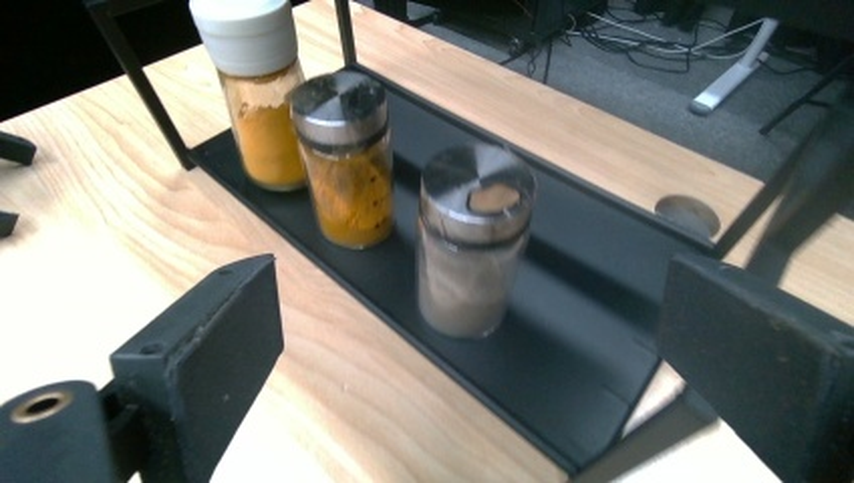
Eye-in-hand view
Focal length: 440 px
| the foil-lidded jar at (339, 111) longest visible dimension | 0.118 meters |
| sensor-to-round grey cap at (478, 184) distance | 0.212 meters |
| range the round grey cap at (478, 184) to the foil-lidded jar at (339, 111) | 0.096 meters |
